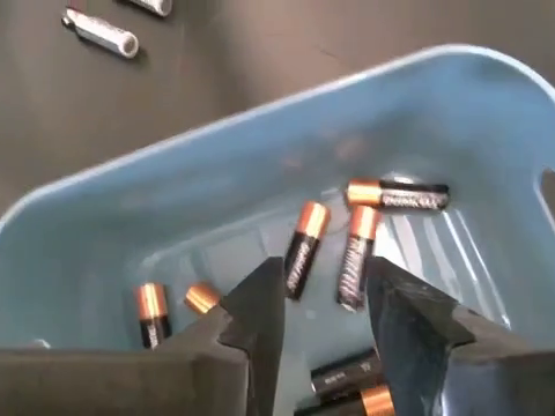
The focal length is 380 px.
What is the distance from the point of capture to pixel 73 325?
159 mm

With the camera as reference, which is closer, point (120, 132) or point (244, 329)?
point (244, 329)

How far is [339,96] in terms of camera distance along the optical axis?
13.6 centimetres

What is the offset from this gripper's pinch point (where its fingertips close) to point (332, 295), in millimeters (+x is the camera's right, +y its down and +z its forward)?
(14, 24, 78)

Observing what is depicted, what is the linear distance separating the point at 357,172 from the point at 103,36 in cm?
18.3

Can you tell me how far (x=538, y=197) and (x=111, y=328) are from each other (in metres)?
0.191

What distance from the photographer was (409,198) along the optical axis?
0.601 feet

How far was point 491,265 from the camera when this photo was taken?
171mm

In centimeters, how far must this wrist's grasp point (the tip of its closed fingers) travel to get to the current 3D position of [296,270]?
7.4

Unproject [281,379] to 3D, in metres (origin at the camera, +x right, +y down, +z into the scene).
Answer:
(0.002, 0.084, 0.182)

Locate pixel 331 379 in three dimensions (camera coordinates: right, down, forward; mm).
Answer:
(25, 79, 171)

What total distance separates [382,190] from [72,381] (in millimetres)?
166

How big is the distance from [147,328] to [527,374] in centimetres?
17.3

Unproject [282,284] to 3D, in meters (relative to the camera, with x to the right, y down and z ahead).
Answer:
(0.001, 0.019, 0.094)

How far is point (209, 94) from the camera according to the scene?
0.229 meters

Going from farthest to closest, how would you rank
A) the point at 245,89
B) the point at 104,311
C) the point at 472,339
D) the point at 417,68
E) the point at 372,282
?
the point at 245,89 → the point at 104,311 → the point at 417,68 → the point at 372,282 → the point at 472,339

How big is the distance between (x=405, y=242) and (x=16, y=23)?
298 millimetres

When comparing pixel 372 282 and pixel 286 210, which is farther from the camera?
pixel 286 210

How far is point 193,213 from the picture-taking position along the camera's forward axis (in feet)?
0.625

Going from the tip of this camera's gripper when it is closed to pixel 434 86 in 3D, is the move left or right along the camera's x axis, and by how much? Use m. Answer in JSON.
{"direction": "right", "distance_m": 0.047}

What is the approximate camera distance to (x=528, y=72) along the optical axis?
0.120m

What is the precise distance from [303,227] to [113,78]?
0.527 feet

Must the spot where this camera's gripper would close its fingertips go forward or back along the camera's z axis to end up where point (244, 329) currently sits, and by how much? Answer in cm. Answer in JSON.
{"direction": "back", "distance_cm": 4.4}

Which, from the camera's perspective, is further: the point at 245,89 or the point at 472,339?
the point at 245,89

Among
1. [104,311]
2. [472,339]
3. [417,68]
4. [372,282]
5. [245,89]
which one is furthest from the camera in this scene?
[245,89]

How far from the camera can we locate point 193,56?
0.238 metres

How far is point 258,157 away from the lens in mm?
160
